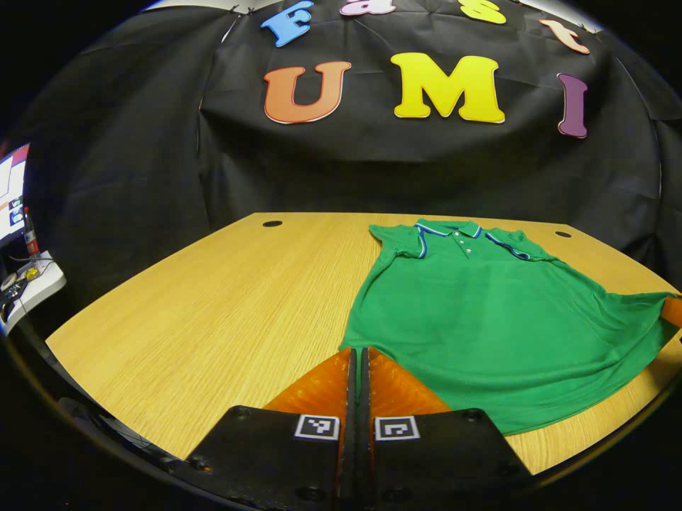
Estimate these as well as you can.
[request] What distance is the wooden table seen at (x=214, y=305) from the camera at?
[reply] 25.6 centimeters
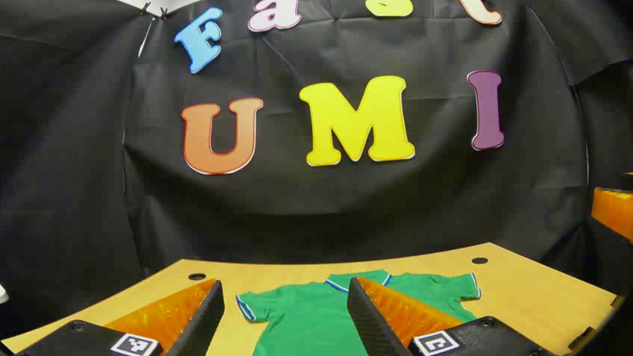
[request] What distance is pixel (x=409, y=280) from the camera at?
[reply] 50.9 centimeters
